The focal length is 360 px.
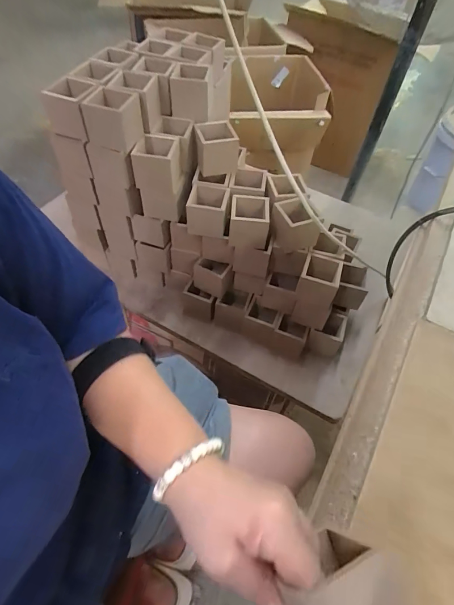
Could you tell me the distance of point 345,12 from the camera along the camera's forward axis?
1.226m

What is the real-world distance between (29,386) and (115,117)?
43.7 centimetres

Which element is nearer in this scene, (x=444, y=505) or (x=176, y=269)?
(x=444, y=505)

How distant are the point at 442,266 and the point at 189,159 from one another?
43.3 cm

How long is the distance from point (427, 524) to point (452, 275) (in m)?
0.307

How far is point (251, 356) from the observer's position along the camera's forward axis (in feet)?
2.246

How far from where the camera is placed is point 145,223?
0.642m

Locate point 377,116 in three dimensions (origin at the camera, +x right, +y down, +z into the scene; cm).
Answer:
(40.1, -49.5, 95.3)

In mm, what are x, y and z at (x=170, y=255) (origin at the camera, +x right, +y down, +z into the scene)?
(-111, -93, 701)

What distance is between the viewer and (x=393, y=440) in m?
0.352

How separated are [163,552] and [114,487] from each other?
0.406m

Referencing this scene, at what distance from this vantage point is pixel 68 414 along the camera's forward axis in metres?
0.228

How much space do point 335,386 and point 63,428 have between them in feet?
1.789

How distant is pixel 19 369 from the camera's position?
197 mm

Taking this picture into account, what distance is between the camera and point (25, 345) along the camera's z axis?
202mm

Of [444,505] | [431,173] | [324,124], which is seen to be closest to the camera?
[444,505]

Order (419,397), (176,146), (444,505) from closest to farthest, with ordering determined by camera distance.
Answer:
(444,505), (419,397), (176,146)

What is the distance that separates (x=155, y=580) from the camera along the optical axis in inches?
23.25

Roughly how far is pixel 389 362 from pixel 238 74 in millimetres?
1085

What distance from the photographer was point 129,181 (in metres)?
0.577

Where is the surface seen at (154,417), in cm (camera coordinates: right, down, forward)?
(-5.4, 8.5, 26.5)

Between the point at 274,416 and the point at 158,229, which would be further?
the point at 158,229

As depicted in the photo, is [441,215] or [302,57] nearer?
[441,215]
